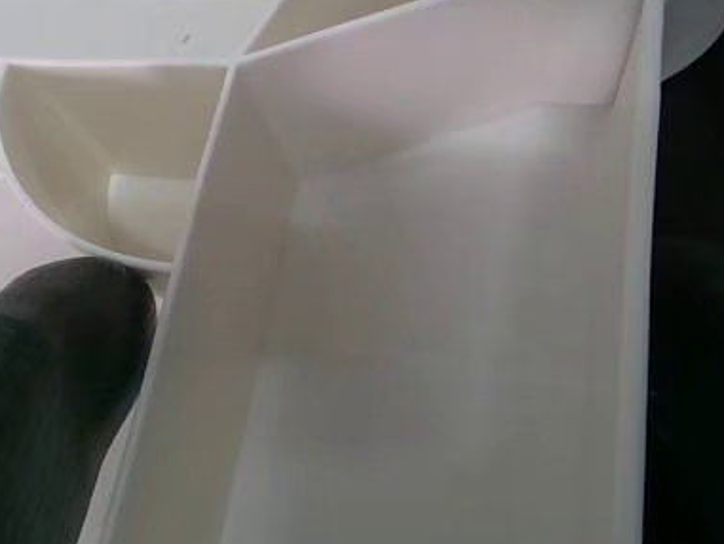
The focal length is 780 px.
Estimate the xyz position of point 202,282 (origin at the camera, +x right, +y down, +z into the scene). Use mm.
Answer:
(-20, 1, 94)

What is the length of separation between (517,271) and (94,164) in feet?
0.220

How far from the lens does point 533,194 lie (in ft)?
0.357

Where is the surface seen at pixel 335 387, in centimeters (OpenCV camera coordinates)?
(-0.4, 1.6, 10.5)

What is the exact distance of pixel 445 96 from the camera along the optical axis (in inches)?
4.25

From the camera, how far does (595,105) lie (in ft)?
0.360

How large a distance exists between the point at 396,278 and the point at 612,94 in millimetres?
40

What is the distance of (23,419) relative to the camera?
0.065 metres

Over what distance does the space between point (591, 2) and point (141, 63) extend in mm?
58

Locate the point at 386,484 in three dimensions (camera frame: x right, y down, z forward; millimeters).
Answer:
(3, 27, 99)

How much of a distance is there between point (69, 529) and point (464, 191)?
0.068 m

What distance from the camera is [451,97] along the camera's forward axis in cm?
10.8

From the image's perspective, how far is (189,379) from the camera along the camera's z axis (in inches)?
3.60

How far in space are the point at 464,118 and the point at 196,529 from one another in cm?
6.7

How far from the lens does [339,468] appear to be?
0.331 feet

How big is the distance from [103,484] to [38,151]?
4.8cm

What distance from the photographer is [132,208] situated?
121 millimetres

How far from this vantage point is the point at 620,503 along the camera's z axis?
0.065 m
